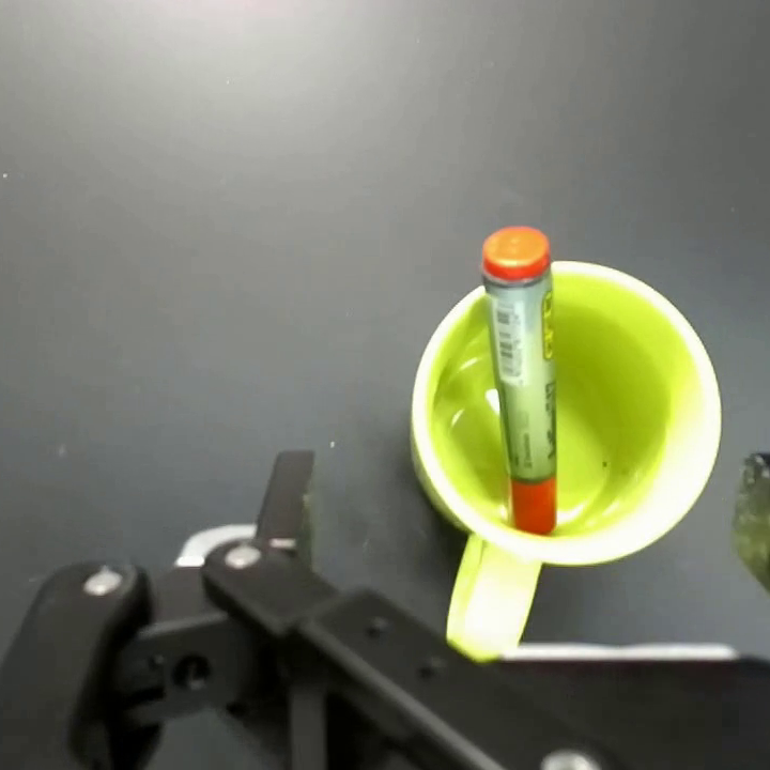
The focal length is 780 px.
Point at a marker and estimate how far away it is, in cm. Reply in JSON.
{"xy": [514, 247], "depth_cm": 20.3}
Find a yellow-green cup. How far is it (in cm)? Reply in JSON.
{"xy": [638, 402], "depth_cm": 26.6}
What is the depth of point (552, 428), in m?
0.25
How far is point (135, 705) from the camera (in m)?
0.11
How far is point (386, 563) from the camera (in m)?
0.31
